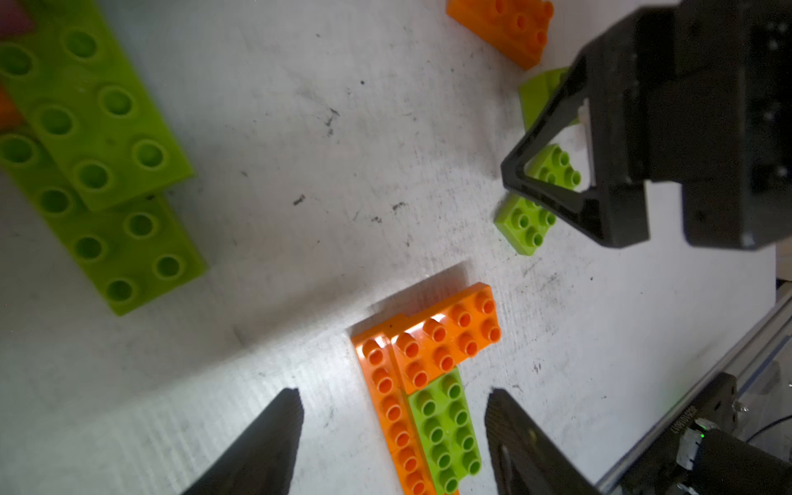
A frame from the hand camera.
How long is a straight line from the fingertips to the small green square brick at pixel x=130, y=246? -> That's about 4in.
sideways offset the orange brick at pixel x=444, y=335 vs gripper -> Just about 1in to the right.
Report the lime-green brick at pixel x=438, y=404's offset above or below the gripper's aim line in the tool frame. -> Move 2in down.
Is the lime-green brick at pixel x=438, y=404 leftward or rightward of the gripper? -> I'd say right.
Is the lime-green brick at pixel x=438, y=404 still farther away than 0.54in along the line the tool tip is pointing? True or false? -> True
